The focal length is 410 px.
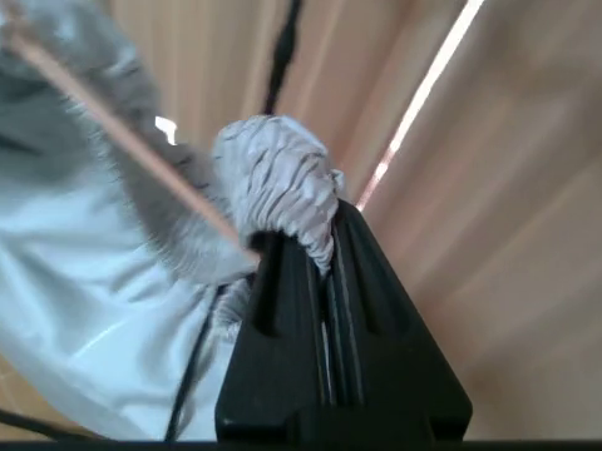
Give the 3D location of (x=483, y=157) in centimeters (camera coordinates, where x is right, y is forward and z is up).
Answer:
(27.8, 63.6, 10.4)

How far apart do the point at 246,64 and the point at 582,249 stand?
693 millimetres

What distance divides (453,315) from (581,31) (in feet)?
1.942

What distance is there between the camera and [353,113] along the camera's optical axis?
2.425 feet

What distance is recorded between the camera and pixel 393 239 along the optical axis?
870mm

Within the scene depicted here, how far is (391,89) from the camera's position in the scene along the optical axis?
663 mm

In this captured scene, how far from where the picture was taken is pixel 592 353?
72.9cm

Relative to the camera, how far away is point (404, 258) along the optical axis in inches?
34.83

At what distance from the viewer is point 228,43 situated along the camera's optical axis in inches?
33.11

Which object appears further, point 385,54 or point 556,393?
point 556,393

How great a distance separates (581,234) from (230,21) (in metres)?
0.720

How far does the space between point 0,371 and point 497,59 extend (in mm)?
1192

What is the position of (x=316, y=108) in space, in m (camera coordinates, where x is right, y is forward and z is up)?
(0.028, 0.784, 0.223)

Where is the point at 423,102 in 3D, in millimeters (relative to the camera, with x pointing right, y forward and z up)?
(188, 642, 192)

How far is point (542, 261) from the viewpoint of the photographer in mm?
685

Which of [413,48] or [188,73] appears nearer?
[413,48]

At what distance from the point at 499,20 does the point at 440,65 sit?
0.308 feet

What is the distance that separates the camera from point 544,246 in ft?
2.187

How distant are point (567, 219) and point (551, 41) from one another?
0.262 m

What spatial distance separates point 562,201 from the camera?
0.606m
